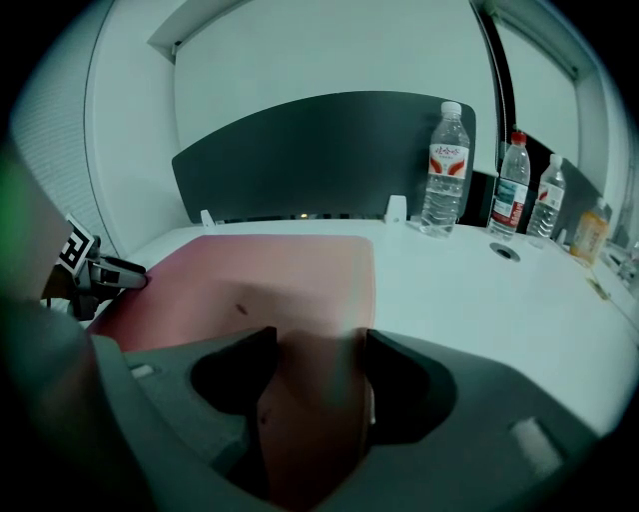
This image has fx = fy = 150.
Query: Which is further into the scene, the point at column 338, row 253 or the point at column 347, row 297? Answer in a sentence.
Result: The point at column 338, row 253 is deeper.
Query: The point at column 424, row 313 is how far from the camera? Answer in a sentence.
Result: The depth is 0.121 metres.
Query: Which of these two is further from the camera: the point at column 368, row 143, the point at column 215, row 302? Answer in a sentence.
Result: The point at column 368, row 143 is the more distant one.
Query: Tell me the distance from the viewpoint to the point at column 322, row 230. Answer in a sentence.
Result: I'd estimate 0.298 metres.
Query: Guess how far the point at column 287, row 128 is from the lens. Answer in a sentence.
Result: It's about 0.241 metres away.
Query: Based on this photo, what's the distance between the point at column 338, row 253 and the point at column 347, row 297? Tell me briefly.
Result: Looks like 0.054 metres.
